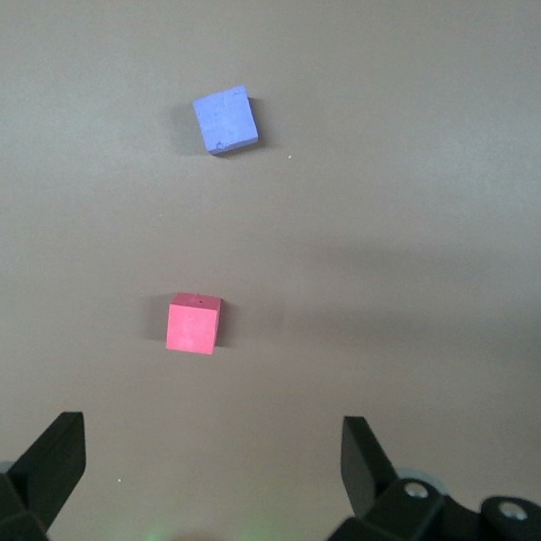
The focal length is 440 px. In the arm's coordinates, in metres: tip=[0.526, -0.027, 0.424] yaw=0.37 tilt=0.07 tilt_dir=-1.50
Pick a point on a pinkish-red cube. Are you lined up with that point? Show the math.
Pinkish-red cube: pixel (194, 315)
Spot straight below the gripper: (240, 271)
Offset right in the image ≈ -0.057 m
Offset up in the image ≈ -0.045 m
Image right, in the arm's axes = (cos(yaw), sin(yaw)) = (cos(0.37), sin(0.37)) = (0.932, 0.362)
Image up, in the arm's axes = (-sin(yaw), cos(yaw)) = (-0.362, 0.932)
Move = offset right · image right + offset up · image up = -0.057 · (0.932, 0.362) + (-0.045) · (-0.362, 0.932) = (-0.037, -0.063) m
New position = tip + move = (0.526, -0.027) + (-0.037, -0.063) = (0.489, -0.090) m
Length of the move = √((-0.037)² + (-0.063)²) = 0.073 m
Lined up (within 0.02 m)? 0.073 ≥ 0.02, so no
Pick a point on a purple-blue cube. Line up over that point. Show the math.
Purple-blue cube: pixel (223, 113)
Spot straight below the gripper: (240, 271)
Offset right in the image ≈ -0.015 m
Offset up in the image ≈ 0.190 m
Image right, in the arm's axes = (cos(yaw), sin(yaw)) = (cos(0.37), sin(0.37)) = (0.932, 0.362)
Image up, in the arm's axes = (-sin(yaw), cos(yaw)) = (-0.362, 0.932)
Move = offset right · image right + offset up · image up = -0.015 · (0.932, 0.362) + 0.190 · (-0.362, 0.932) = (-0.083, 0.172) m
New position = tip + move = (0.526, -0.027) + (-0.083, 0.172) = (0.443, 0.145) m
Length of the move = √((-0.083)² + 0.172²) = 0.191 m
Lined up before the move (within 0.02 m)? 0.191 ≥ 0.02, so no
